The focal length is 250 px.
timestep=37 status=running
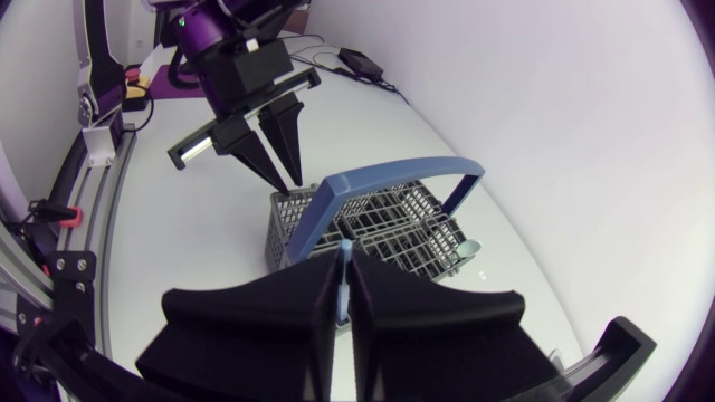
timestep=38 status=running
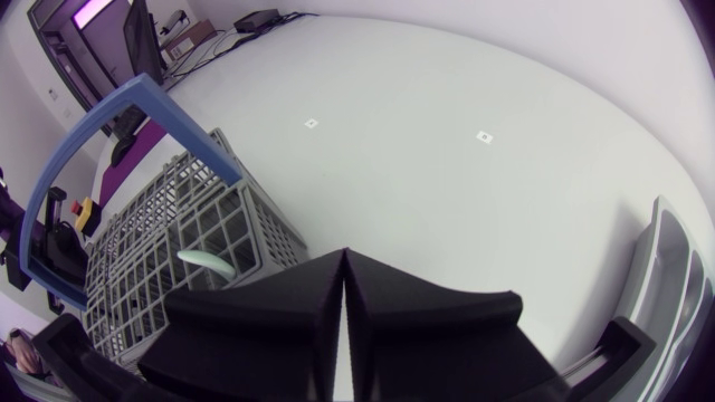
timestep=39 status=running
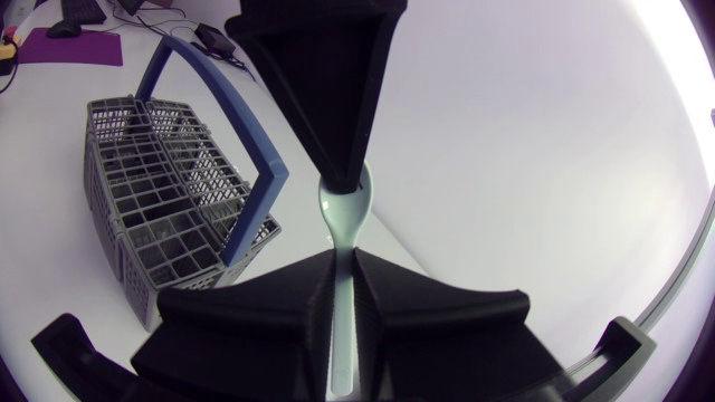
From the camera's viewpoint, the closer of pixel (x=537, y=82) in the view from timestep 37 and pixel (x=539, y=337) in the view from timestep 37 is pixel (x=539, y=337) in the view from timestep 37.
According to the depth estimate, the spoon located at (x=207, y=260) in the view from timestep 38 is 11.7cm from the camera.
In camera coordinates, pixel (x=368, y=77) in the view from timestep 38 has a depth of 39.2cm.
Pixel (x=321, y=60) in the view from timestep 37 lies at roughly 100.3cm from the camera.
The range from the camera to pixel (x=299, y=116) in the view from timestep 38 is 37.4cm.
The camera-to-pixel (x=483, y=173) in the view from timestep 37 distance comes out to 26.6cm.
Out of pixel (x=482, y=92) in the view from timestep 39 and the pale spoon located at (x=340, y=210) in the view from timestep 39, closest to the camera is the pale spoon located at (x=340, y=210) in the view from timestep 39.
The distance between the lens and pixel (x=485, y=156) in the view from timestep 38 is 25.2cm.
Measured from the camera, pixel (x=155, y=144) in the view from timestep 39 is 19.3cm away.
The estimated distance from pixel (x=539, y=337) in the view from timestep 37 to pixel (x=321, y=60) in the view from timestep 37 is 120.9cm.
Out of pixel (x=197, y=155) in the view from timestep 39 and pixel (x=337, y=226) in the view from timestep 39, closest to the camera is pixel (x=337, y=226) in the view from timestep 39.
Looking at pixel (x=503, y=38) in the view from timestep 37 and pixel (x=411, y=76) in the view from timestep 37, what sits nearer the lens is pixel (x=503, y=38) in the view from timestep 37.
